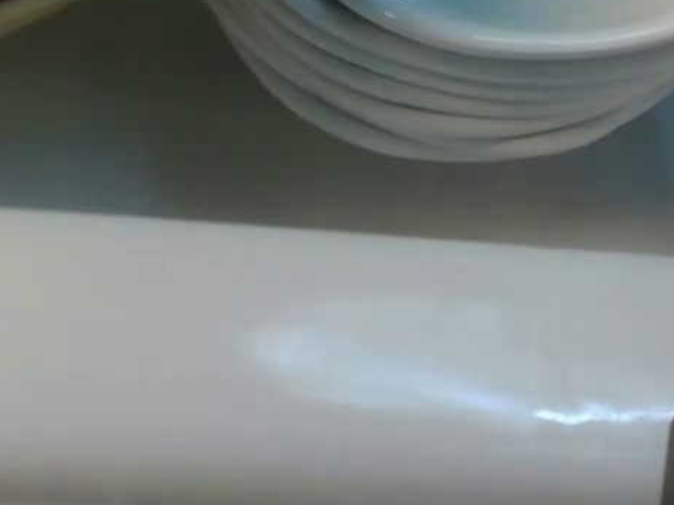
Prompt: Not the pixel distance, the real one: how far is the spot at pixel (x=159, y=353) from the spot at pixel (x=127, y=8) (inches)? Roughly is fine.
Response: 9 inches

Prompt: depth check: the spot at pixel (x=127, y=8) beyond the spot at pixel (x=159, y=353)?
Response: yes

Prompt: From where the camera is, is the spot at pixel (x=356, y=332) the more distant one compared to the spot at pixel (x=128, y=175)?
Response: no

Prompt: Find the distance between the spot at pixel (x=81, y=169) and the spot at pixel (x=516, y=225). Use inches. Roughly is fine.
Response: 5 inches

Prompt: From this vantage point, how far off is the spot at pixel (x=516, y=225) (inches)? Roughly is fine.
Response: 14 inches

